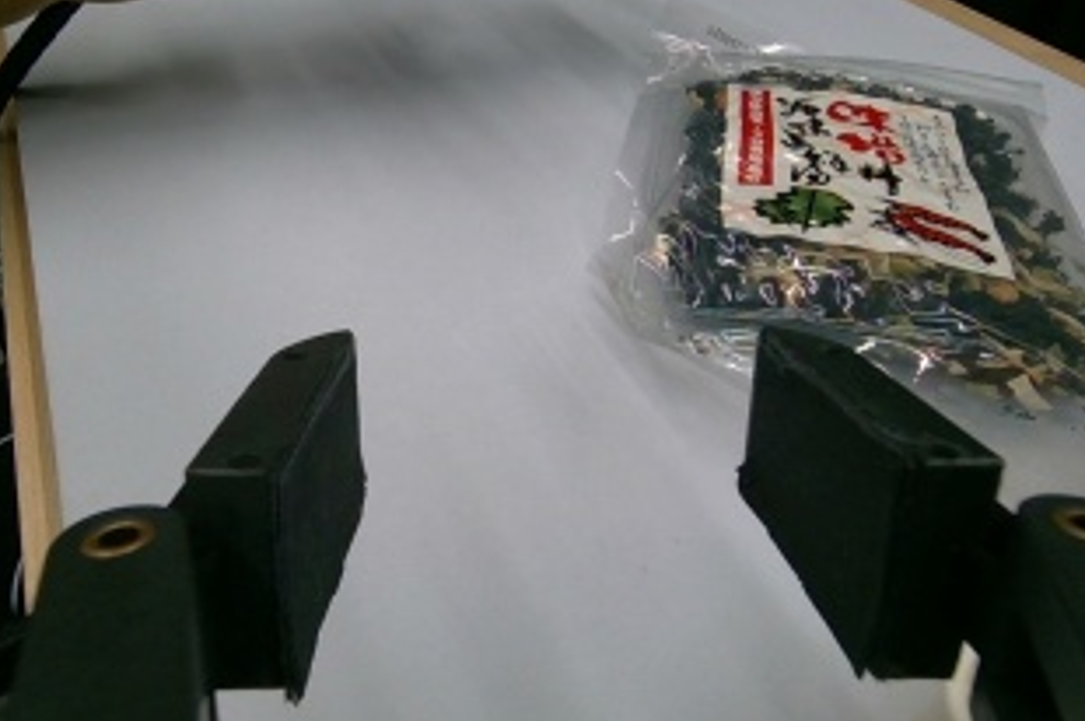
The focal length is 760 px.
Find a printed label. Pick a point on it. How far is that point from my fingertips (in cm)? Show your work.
Where the fingertips would meet: at (552, 376), depth ≈ 11.2 cm
Printed label: at (845, 162), depth ≈ 30.2 cm
Forward = object depth − fingertip depth = 30.2 − 11.2 = 19.0 cm
Right of the fingertips ≈ 13.2 cm
Down from the fingertips ≈ -7.4 cm
Total distance = √(forward² + right² + down²) = √(19.0² + 13.2² + (-7.4)²) = 24.3 cm
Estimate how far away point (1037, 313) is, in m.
0.249
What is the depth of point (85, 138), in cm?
34.7
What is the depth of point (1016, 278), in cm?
26.1
